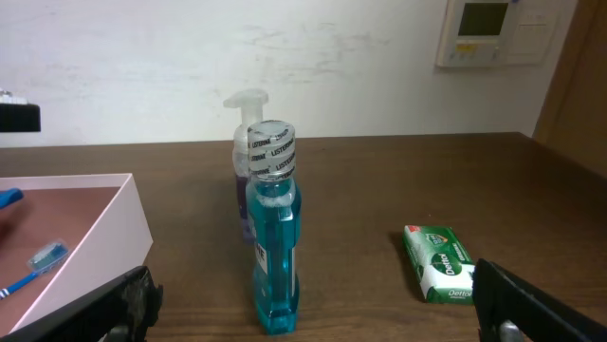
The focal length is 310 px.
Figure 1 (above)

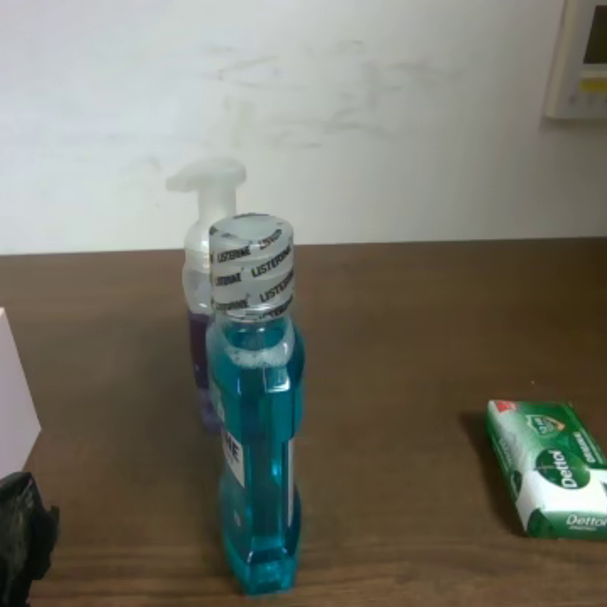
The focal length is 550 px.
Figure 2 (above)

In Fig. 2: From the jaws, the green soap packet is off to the right as seen in the photo.
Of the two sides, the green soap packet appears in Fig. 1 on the right.
